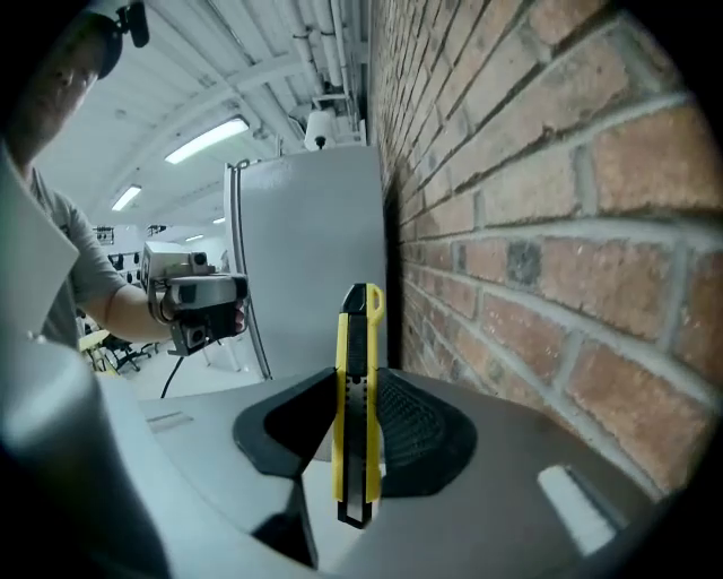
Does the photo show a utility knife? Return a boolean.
True

